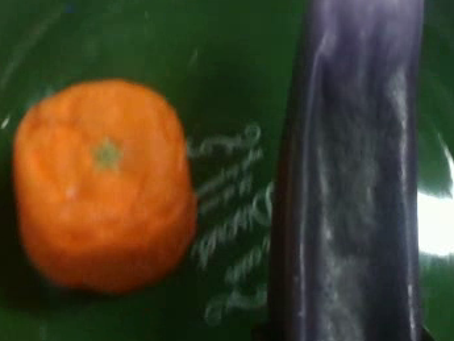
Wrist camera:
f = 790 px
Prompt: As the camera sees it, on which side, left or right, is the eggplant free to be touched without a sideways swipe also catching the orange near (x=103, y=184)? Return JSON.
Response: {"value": "right"}

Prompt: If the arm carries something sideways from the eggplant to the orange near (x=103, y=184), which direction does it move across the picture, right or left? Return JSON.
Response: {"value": "left"}

